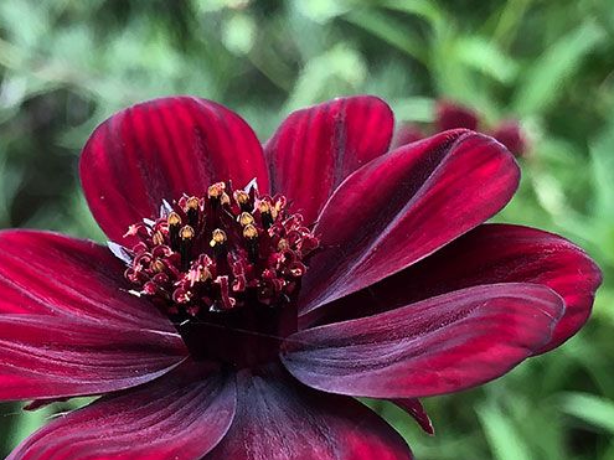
Give the 3D distance separating the disc floret @ (220, 251) and the dark red flower @ (252, 315). Give it in centimetres.
Answer: 0.6 cm.
What's the biggest dimension of the disc floret @ (220, 251) in centimetres?
Answer: 1.3 cm.
how far away is the disc floret @ (220, 251) from the camera in this shot
(1) 11.1 cm
(2) 5.8 cm
Answer: 1
Please tell me the depth of the dark red flower @ (252, 315) as seen from the camera.
(1) 2.0 cm
(2) 6.1 cm
(3) 10.8 cm
(4) 3.5 cm
Answer: 3
